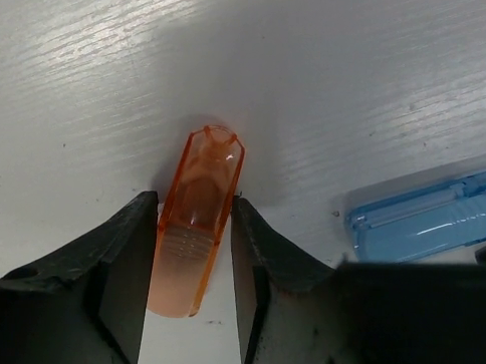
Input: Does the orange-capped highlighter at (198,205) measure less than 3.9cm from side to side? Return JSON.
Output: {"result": true}
